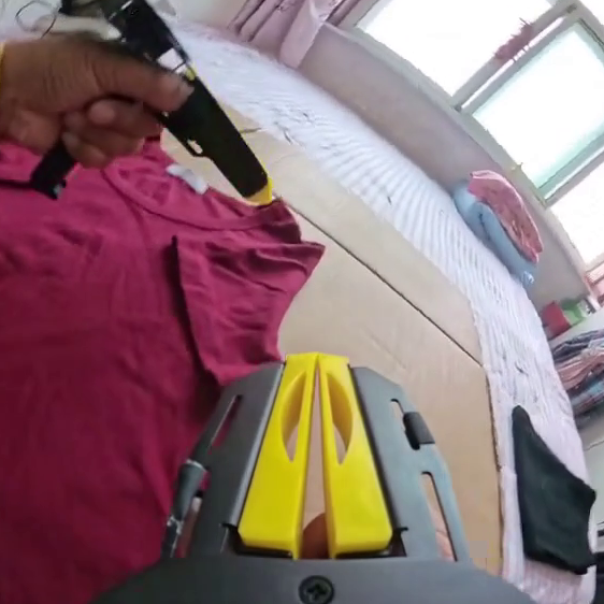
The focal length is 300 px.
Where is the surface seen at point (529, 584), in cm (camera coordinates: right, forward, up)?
(67.3, 43.7, -77.9)

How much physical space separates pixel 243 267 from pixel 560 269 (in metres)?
4.61

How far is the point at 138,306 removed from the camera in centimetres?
41.7

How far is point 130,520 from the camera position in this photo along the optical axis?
0.24 metres

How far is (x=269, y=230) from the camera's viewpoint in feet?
2.27

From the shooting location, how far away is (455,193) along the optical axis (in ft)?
9.98

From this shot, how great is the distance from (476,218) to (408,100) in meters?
1.70

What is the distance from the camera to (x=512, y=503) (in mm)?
612

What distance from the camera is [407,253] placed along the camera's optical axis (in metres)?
1.14

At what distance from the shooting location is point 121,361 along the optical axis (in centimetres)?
35.5

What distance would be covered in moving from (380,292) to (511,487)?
0.73 m

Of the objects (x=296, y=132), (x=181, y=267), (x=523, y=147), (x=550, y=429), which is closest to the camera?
(x=181, y=267)

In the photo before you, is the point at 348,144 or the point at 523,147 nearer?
the point at 348,144

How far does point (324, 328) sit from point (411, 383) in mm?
248

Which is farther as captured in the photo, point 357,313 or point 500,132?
point 500,132

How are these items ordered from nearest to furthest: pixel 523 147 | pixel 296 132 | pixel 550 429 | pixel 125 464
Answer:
pixel 125 464, pixel 550 429, pixel 296 132, pixel 523 147

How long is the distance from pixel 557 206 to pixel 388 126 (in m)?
2.58

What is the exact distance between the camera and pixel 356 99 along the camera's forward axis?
3.24 meters

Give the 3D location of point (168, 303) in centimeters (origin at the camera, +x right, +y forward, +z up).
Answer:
(-20.9, 44.5, 0.3)

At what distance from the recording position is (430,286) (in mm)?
1067

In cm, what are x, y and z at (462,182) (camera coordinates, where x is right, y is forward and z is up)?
(184.0, 313.0, 147.8)

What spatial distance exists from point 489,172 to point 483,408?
310.3 centimetres

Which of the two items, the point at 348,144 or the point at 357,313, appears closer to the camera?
the point at 357,313
